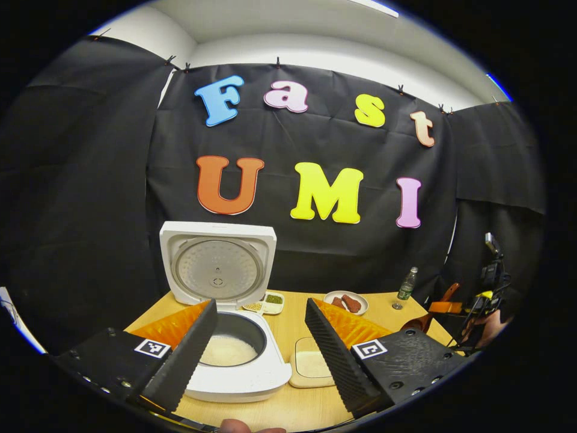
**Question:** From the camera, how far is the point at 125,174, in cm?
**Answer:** That's 57.2 centimetres.

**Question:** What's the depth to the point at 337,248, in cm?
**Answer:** Approximately 87.8 centimetres.

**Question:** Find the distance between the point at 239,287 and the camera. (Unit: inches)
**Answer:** About 15.4 inches.

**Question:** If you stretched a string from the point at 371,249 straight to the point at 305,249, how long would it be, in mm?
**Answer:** That's roughly 331 millimetres.

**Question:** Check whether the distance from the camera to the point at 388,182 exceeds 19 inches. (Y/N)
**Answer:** Y.

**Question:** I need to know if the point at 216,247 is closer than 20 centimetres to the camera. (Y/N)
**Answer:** N.

